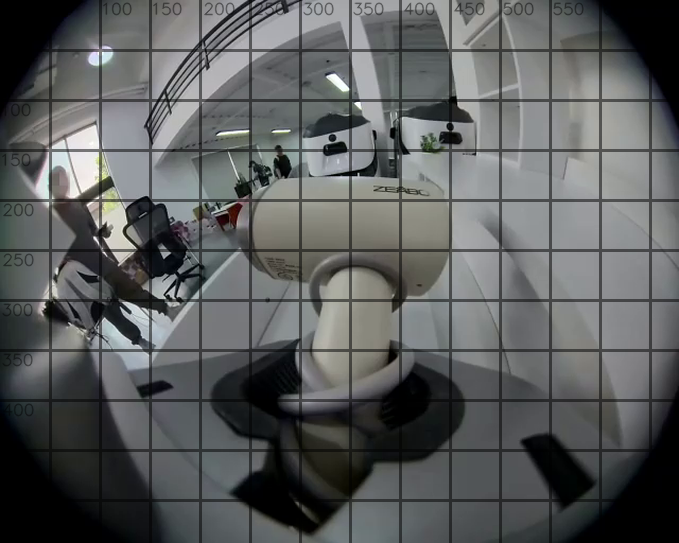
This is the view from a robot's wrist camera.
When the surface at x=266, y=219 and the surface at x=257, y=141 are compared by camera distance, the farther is the surface at x=257, y=141.
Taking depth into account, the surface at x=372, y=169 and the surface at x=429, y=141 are 18.6 in apart.
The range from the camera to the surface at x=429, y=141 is 24.9 in.
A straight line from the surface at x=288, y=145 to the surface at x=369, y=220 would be 282.9 in long.
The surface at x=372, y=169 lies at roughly 41.2 in from the camera.
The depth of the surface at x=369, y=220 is 3.5 in.
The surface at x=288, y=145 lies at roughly 202.7 in from the camera.
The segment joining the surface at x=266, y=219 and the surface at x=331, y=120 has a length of 48.4 in.
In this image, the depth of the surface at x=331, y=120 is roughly 33.7 in.
